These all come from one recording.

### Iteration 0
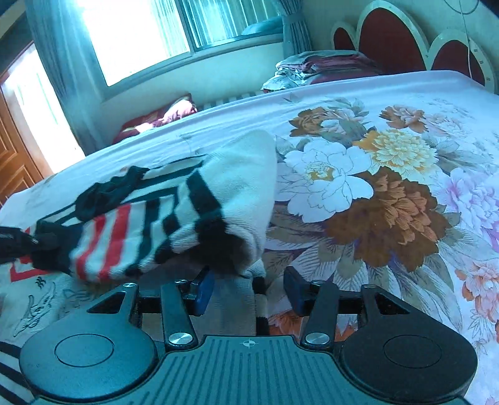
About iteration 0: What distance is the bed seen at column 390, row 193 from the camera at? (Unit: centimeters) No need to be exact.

20 cm


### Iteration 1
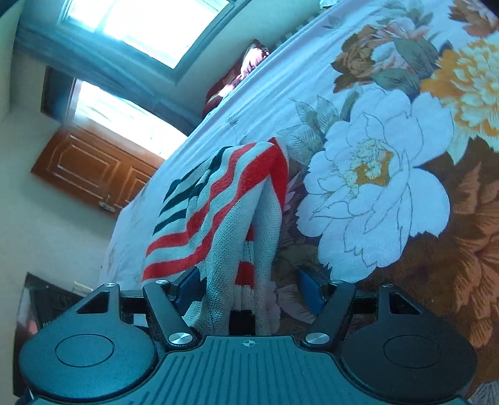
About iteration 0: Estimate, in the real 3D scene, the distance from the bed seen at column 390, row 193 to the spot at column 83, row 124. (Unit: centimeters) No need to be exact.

212 cm

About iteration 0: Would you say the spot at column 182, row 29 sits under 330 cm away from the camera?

yes

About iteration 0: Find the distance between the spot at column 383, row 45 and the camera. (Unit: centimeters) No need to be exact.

91 cm

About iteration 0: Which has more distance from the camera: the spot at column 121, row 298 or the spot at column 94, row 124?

the spot at column 94, row 124

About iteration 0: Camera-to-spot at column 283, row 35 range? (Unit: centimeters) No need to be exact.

141 cm

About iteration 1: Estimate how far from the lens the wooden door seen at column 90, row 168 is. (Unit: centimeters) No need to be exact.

210 cm

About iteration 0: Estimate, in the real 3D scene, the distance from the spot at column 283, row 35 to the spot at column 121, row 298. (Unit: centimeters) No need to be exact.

200 cm

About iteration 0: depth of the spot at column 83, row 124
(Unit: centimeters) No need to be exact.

147 cm

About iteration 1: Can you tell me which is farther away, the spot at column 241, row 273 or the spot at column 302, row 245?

the spot at column 302, row 245

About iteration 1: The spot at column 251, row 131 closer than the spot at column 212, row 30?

yes

